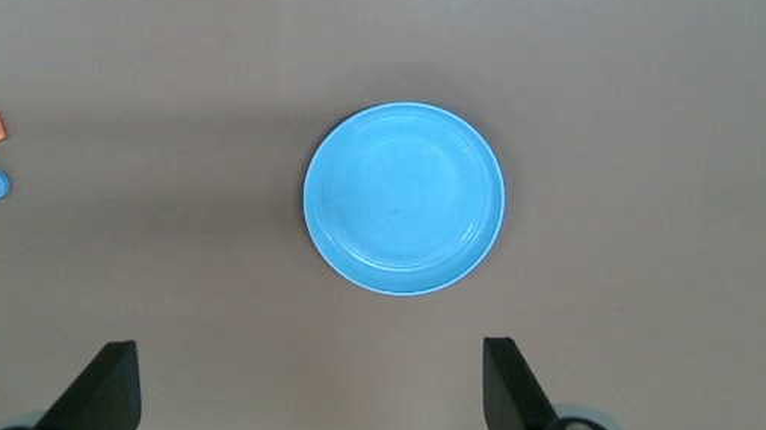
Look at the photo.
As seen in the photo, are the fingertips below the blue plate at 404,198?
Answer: Yes.
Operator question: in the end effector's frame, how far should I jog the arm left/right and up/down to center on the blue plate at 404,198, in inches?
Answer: Move 2.8 inches to the right and 2.1 inches down.
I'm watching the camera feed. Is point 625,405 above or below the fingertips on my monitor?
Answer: In the picture, point 625,405 is below the fingertips.
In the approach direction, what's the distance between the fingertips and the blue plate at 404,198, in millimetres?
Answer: The blue plate at 404,198 is 427 millimetres ahead.
